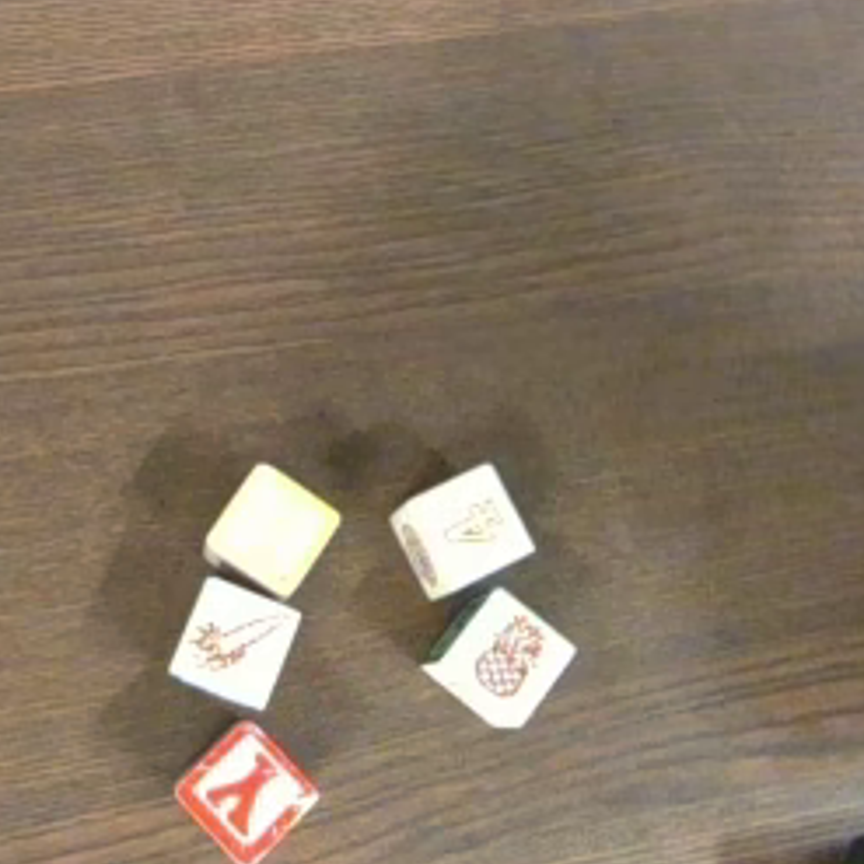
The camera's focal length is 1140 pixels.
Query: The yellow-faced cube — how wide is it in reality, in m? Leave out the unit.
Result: 0.030
